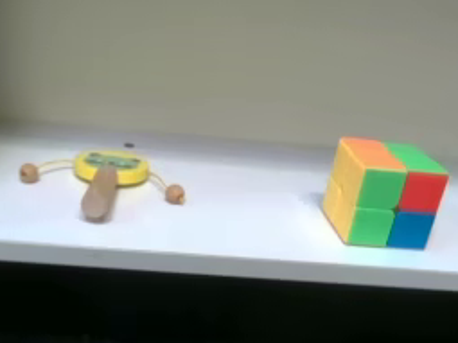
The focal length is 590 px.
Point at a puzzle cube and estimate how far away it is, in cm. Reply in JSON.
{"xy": [387, 180], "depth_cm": 32.1}
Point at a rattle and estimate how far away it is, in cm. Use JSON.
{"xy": [112, 169], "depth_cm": 37.9}
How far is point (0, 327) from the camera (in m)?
0.40
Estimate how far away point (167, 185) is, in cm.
39.2
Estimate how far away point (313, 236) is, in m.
0.35
